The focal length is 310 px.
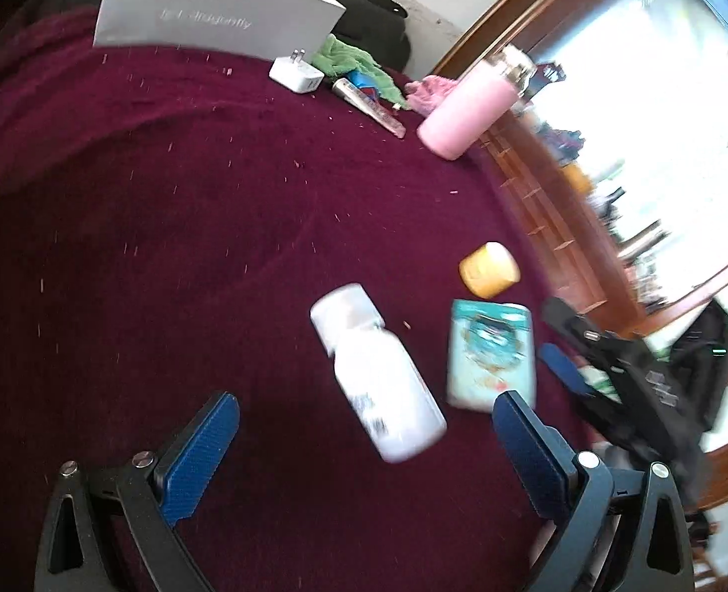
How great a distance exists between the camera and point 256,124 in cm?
21.4

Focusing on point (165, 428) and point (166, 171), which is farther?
point (166, 171)

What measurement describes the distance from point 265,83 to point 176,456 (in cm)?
33.1

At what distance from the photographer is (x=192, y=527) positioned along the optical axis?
8.2 cm

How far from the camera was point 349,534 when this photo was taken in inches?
4.43

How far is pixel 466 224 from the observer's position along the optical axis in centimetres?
31.2

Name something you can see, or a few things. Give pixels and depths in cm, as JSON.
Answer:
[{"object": "teal tissue pack", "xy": [492, 355], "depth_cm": 17.4}, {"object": "white bottle", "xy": [377, 374], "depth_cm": 13.1}, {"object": "yellow jar", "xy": [489, 268], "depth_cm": 23.2}, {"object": "maroon cloth", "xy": [163, 245], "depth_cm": 13.2}]

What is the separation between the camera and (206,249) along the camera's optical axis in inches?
5.73

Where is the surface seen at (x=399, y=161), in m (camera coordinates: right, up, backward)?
(0.037, 0.144, -0.302)

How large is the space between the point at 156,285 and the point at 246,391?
0.221ft

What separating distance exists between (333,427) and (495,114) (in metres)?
0.369

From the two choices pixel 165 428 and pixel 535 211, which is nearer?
pixel 165 428

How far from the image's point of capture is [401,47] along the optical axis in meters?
1.060

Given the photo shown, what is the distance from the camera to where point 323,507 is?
0.377 feet

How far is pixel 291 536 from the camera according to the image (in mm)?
100

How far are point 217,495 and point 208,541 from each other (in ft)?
0.074

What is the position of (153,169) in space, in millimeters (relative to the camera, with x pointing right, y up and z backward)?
(-131, 81, -146)
